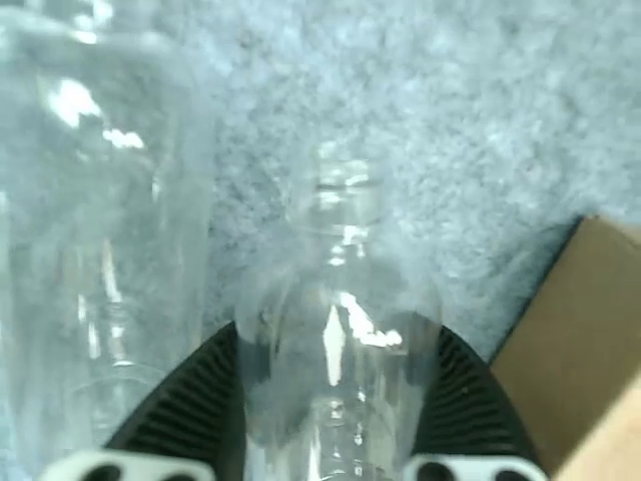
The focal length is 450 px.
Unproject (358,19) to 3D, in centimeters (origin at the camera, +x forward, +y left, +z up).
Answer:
(9.1, -0.5, 4.4)

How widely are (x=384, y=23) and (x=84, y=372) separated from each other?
0.125 metres

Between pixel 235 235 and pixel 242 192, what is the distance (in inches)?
0.46

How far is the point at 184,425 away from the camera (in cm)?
8.5

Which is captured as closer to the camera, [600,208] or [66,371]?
[600,208]

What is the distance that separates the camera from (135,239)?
11.4 centimetres

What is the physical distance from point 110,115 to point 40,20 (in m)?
0.022

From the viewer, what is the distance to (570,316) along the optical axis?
0.097m

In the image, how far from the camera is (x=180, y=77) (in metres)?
0.097

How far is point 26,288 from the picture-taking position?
12.2cm

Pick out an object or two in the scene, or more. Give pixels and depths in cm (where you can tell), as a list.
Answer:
- grey carpet (451, 120): 9.9 cm
- clear bottle (341, 252)
- cardboard box (591, 332): 8.9 cm

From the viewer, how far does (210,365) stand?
0.101 meters

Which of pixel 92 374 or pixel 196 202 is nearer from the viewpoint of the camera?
pixel 196 202

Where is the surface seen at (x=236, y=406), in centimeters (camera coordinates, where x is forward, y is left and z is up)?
(9.4, 2.0, -3.4)

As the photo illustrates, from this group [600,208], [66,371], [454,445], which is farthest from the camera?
[66,371]

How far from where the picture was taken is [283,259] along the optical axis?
0.106 metres

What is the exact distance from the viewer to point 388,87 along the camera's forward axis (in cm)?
9.6

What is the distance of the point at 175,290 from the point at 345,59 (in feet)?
0.237
